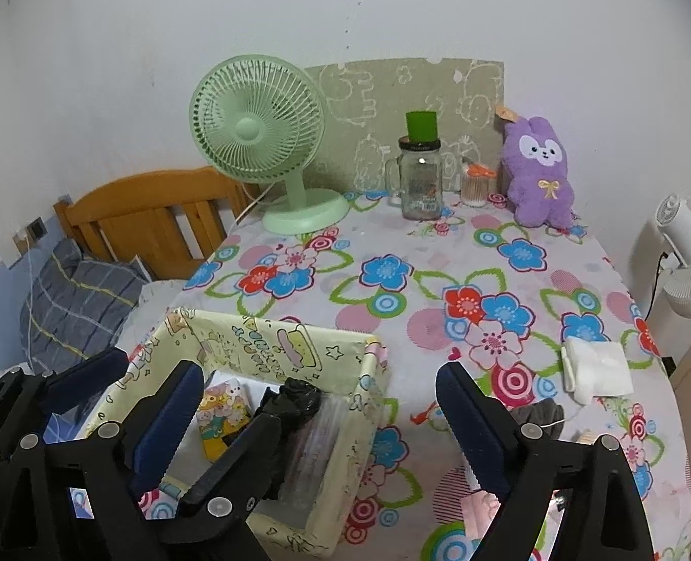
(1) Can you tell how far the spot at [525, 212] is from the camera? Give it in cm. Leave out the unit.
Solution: 47.8
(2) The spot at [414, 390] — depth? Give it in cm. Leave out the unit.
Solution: 28.9
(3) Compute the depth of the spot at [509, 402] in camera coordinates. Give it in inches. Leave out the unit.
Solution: 10.1
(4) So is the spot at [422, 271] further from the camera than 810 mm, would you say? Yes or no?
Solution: no
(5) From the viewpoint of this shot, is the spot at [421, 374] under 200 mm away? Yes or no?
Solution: no
